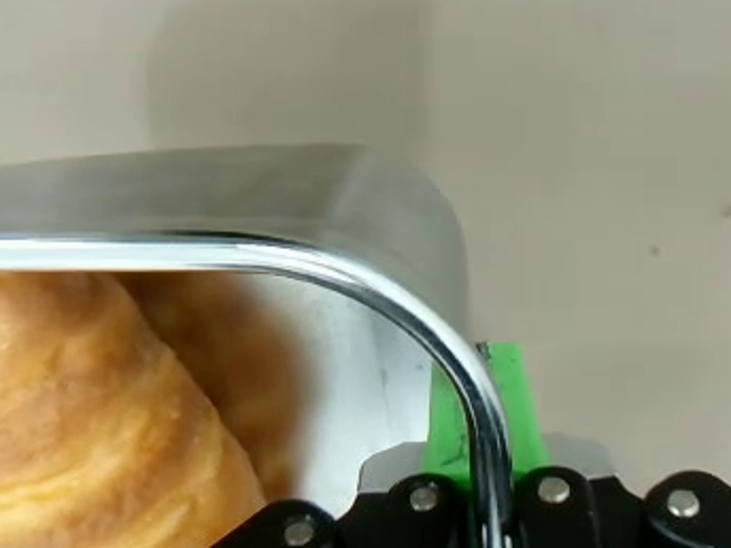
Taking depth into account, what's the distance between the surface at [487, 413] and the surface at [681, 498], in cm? around 3.1 centimetres
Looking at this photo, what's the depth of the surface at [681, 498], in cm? around 9.7 centimetres
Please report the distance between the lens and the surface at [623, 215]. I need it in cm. around 22.4 centimetres
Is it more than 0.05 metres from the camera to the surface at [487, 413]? yes
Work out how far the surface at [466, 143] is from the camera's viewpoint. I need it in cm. around 22.5 centimetres
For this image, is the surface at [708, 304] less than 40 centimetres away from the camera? yes
